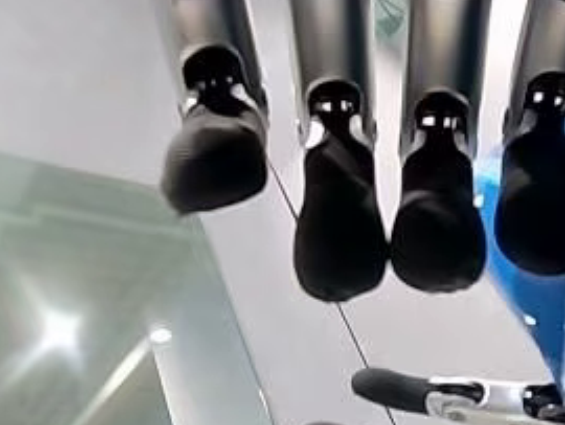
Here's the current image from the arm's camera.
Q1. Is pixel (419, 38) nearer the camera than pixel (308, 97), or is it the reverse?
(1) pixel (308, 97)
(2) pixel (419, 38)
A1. (2)

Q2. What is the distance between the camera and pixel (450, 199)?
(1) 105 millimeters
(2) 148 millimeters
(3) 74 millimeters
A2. (1)

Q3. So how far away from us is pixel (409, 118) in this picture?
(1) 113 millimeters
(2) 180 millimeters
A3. (1)

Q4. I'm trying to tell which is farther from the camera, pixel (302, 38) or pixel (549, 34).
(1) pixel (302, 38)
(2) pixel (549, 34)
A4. (1)

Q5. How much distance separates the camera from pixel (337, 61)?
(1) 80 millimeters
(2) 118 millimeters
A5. (2)

